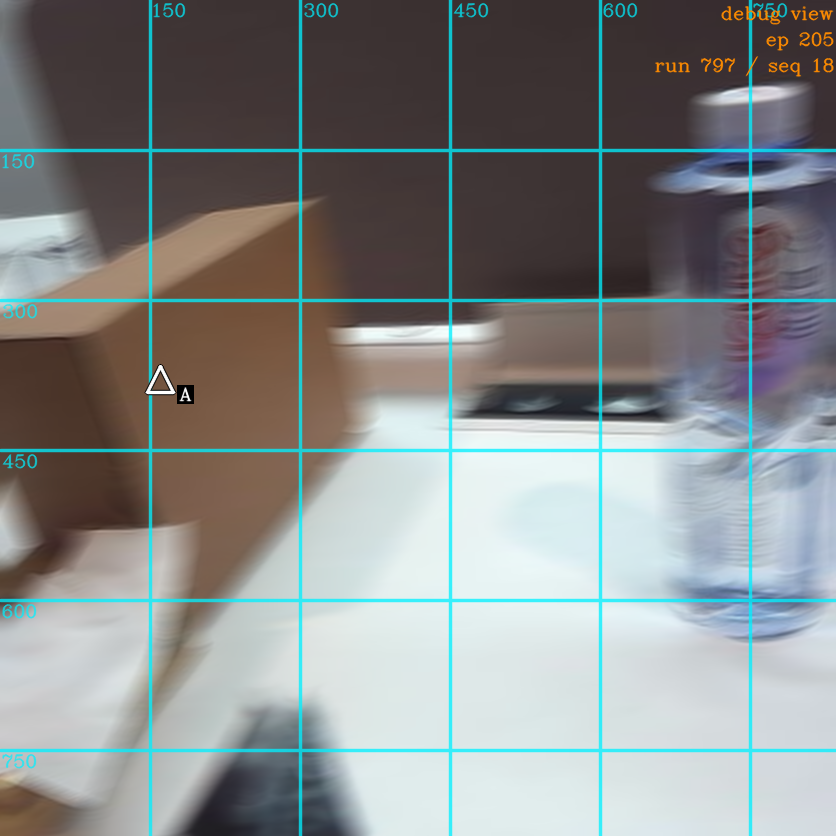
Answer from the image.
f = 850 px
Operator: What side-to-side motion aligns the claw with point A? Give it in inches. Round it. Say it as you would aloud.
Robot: Four inches to the left.
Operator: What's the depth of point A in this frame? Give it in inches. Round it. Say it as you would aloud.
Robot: Seventeen inches.
